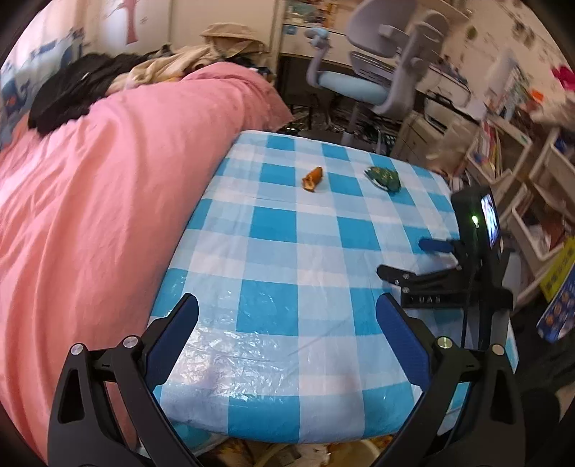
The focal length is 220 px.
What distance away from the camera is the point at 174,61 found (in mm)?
551

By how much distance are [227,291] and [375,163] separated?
15.54 inches

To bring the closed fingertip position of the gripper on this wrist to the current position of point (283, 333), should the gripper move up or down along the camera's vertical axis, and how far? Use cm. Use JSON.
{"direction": "down", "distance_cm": 5.5}

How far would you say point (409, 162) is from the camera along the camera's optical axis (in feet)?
3.777

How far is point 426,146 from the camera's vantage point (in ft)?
3.151

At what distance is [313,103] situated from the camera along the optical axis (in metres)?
1.460

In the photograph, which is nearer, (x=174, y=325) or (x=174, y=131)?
(x=174, y=325)

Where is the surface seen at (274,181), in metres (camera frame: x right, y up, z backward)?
(-0.018, 0.081, -0.334)

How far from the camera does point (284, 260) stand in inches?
9.49

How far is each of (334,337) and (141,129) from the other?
43.1cm

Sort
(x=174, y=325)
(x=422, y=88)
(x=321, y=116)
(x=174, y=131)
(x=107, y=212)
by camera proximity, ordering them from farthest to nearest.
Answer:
(x=321, y=116)
(x=422, y=88)
(x=174, y=131)
(x=107, y=212)
(x=174, y=325)

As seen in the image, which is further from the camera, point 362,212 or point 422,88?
point 422,88

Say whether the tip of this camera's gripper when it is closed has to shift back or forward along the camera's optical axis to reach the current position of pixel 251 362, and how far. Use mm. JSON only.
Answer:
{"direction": "forward", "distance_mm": 32}

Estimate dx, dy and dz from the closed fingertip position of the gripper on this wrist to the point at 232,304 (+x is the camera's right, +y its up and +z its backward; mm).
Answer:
(-50, -31, -66)

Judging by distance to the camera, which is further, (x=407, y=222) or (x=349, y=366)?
(x=407, y=222)

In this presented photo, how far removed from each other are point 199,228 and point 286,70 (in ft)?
5.486

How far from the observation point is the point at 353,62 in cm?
56.7

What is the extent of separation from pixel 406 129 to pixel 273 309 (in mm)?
1453

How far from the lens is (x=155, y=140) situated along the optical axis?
0.283 m

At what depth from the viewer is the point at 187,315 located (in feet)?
0.322

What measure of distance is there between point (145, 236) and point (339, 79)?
0.782m

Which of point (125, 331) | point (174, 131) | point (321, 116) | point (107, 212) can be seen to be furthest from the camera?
point (321, 116)

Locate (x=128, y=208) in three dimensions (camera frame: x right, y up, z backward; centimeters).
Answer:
(-17.0, 2.8, -19.4)

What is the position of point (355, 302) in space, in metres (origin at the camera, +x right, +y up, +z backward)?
(0.073, -0.072, -0.217)

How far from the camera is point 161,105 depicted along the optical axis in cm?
37.7

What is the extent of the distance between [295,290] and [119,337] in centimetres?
17.7

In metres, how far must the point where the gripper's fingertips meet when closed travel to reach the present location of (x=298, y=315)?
0.082
